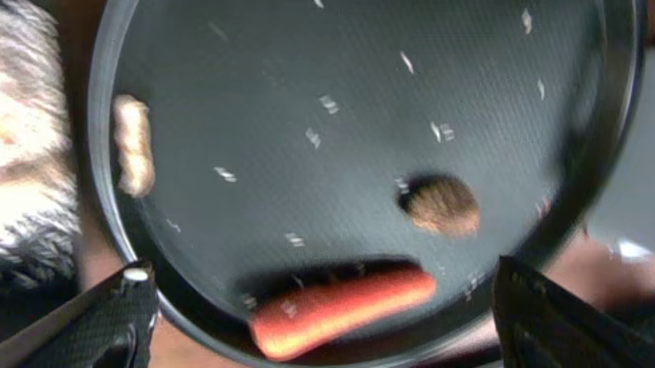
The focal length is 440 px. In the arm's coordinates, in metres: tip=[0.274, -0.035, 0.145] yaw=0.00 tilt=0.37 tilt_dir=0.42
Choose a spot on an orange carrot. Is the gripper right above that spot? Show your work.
Orange carrot: at (304, 319)
Where the gripper would land: (231, 108)
Error right in the picture: about 0.033 m
Error up in the picture: about -0.126 m
Picture right, in the arm's axes = (cos(yaw), sin(yaw)) = (cos(0.00), sin(0.00)) = (1.000, 0.000)
Picture up, in the arm's axes = (-sin(yaw), cos(yaw)) = (0.000, 1.000)
Move = error right * picture right + error up * picture up = 0.033 * (1.000, 0.000) + (-0.126) * (0.000, 1.000) = (0.033, -0.126) m
Goal = tip + move = (0.274, -0.035) + (0.033, -0.126) = (0.307, -0.161) m
Length of the move = sqrt(0.033^2 + (-0.126)^2) = 0.130 m
Lined up (within 0.02 m)? 0.130 >= 0.02, so no
